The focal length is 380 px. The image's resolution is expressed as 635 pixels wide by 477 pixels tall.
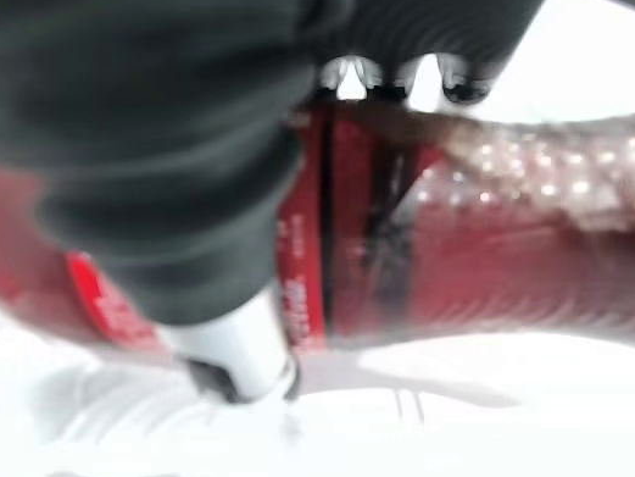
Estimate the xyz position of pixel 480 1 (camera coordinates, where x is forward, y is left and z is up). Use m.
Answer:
(0.069, -0.028, 0.040)

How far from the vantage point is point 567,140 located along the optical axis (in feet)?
0.31

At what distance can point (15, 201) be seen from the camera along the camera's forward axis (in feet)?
0.32

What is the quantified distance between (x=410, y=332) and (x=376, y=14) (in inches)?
2.83

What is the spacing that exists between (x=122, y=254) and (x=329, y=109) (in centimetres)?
6.0

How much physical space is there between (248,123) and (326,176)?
35mm

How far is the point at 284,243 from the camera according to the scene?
0.09 metres

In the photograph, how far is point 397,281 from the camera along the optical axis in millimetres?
91

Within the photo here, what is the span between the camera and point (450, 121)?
3.84 inches

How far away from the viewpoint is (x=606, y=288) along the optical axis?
86 millimetres

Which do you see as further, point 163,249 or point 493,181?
point 493,181

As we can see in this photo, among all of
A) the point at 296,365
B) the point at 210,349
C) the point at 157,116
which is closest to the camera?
the point at 157,116

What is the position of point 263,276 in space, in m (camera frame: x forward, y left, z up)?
(0.082, 0.011, -0.008)

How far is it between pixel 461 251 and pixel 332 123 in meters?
0.04

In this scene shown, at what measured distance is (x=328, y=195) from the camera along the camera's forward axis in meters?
0.09

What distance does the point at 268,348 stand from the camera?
9.4 centimetres

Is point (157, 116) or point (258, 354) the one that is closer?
point (157, 116)

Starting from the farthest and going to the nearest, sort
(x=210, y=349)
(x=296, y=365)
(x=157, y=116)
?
(x=296, y=365) > (x=210, y=349) > (x=157, y=116)

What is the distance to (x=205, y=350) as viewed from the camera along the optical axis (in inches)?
3.32

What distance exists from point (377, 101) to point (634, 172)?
62 mm

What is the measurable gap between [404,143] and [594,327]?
63mm

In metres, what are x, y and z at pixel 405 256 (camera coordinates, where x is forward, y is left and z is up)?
(0.089, -0.020, -0.004)

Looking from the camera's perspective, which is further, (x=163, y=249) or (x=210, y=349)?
(x=210, y=349)
